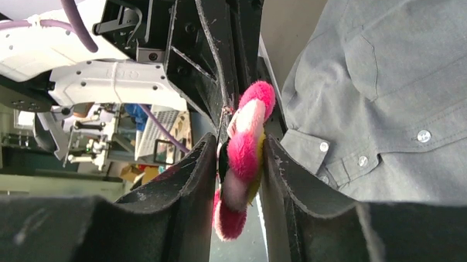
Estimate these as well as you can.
Question: If you read the photo like a line of English text, does the pale button near (425, 135) come before or after the middle? Answer in JSON.
Answer: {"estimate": "after"}

Question: Is it true that the pale button near (425, 135) is anywhere but the right half of the image? Answer in JSON.
Answer: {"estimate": "no"}

Question: Would taping a card over the right half of the image leave the garment near (389, 90) mostly uncovered? Answer in JSON.
Answer: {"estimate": "no"}

